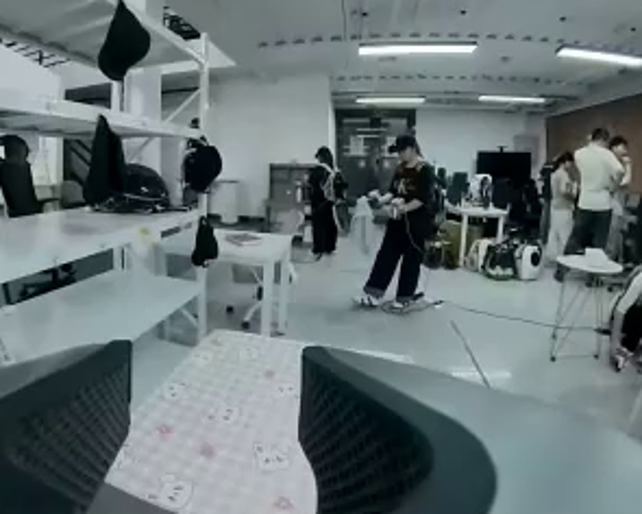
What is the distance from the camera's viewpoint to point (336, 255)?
15.457ft

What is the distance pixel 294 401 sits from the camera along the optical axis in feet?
2.910

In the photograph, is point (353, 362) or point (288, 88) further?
point (288, 88)

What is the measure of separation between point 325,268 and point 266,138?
219.3 centimetres

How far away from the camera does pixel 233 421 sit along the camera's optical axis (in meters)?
0.779

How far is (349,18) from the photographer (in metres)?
2.972

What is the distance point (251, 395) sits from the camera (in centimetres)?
88.6

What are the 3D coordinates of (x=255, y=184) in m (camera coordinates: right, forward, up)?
(-0.975, 4.904, 1.108)

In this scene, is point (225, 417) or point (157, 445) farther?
point (225, 417)

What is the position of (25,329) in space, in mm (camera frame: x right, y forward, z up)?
(-1083, 941, -343)

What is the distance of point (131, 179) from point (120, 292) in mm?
594

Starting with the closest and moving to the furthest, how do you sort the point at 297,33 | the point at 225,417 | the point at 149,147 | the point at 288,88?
1. the point at 225,417
2. the point at 149,147
3. the point at 297,33
4. the point at 288,88

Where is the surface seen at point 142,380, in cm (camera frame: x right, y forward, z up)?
(-85.9, 150.5, -66.6)

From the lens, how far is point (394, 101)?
194.97 inches

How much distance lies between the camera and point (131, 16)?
739 millimetres

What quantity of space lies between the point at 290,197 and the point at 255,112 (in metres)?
1.420

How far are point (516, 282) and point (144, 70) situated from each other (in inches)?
166.83

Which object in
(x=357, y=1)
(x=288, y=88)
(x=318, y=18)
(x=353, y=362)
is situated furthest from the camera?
(x=288, y=88)

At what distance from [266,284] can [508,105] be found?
18.048ft

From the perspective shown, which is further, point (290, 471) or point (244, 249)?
point (244, 249)

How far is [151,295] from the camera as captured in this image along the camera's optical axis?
1526mm

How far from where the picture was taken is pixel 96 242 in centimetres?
87.3

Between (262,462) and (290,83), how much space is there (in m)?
4.903
